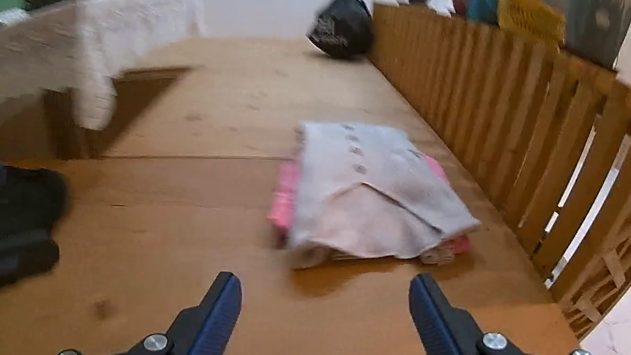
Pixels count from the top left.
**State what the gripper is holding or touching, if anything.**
The gripper is not holding or touching anything.

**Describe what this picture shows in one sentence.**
A folded light grey garment with buttons lies on top of pink fabric on a wooden surface, beside a slatted wooden rail, with a gripper's two dark fingers in the foreground.

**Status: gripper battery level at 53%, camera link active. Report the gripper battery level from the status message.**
53%

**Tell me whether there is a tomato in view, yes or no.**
No, there is no tomato in view.

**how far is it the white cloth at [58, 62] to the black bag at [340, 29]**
1046 mm

